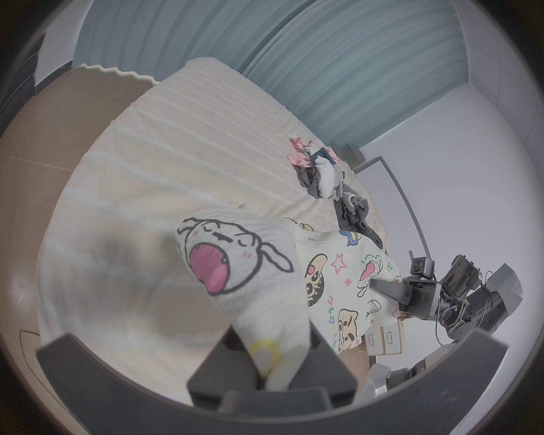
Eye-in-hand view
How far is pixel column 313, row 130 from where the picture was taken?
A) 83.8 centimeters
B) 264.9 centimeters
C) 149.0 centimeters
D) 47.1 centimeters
C)
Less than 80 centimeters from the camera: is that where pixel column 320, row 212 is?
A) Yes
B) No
A)
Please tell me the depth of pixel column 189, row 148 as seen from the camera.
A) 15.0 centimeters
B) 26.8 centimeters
B)
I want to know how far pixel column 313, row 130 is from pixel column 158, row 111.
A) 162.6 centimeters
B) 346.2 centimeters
A)
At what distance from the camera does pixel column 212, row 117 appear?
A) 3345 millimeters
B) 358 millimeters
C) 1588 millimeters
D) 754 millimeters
B)
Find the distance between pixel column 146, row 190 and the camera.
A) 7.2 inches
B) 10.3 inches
A)
